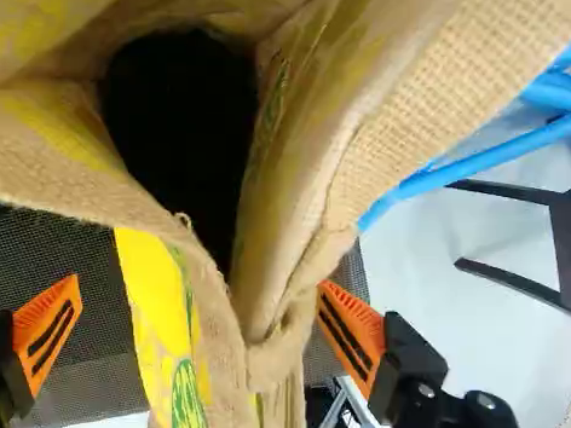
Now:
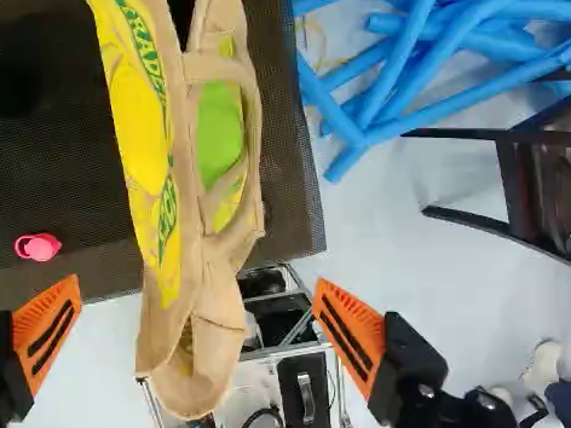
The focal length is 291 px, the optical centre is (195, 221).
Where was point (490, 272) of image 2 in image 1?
[526, 328]
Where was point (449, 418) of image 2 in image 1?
on the gripper
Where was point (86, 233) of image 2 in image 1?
[79, 347]
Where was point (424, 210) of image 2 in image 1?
[456, 263]
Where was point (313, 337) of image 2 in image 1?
out of view
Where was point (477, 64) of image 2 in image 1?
[514, 109]
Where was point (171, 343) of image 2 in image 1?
out of view
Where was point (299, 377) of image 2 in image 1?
out of view
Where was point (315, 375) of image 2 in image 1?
out of view
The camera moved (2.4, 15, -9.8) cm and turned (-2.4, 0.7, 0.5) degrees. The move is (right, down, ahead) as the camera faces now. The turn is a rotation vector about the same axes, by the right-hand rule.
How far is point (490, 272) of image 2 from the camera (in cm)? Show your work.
Same point in image 1: (526, 328)
Lens distortion: too large to triangulate
Depth: about 128.2 cm
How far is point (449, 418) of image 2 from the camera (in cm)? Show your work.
Same point in image 1: it moves with the camera, so can't triangulate
Depth: about 9.9 cm
